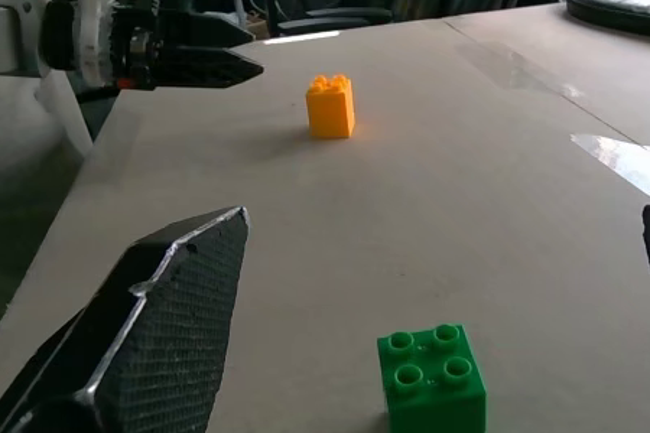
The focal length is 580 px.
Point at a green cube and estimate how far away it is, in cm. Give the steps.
Location: (432, 401)
Endpoints: (387, 409), (486, 396)
Apparent size = sqrt((486 - 387)**2 + (409 - 396)**2) = 100 px
Actual size ~ 3.1 cm
Distance from the camera = focal length * actual size / apparent size = 580 * 3.1 / 100 = 18.0 cm
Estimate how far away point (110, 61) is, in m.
0.38
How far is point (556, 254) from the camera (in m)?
0.29
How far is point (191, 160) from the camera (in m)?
0.42
